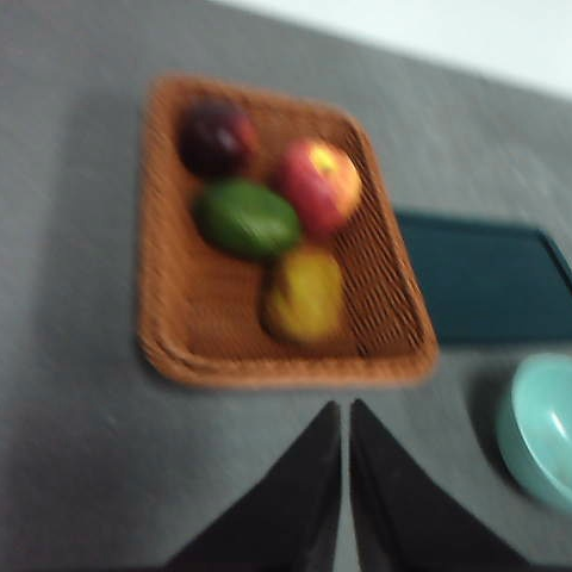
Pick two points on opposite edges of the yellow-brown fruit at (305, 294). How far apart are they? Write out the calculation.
Physical size ≈ 5.7 cm
Edge pixels: (267, 294), (343, 294)
Size in the image = 343 - 267 = 76 px
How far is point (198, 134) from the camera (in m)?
0.43
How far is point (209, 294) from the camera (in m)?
0.40
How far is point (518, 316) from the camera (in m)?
0.53
